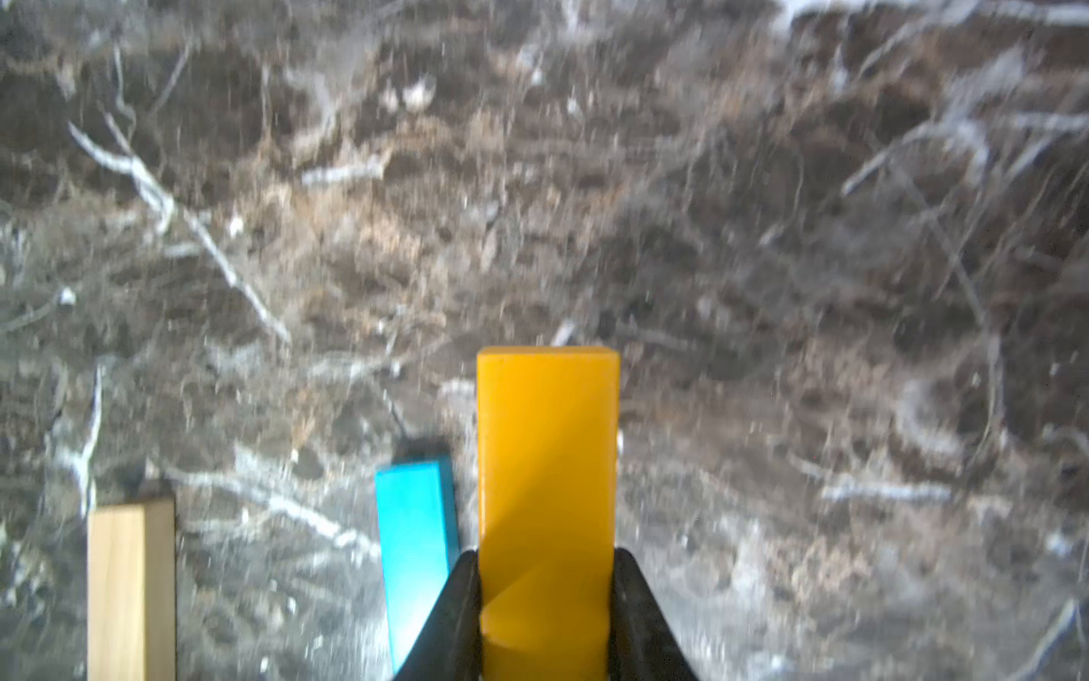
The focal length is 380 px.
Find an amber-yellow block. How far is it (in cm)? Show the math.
Location: (546, 391)
Endpoints: (479, 514), (613, 514)
Apparent size = 613 - 479 = 134 px
True size ≈ 2.7 cm
Depth = focal length × true size / apparent size = 380 × 2.7 / 134 = 7.7 cm
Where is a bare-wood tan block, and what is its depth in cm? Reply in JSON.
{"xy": [130, 533], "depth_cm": 17.4}
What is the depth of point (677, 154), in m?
0.170
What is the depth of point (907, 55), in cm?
16.2
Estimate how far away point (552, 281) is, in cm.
17.3
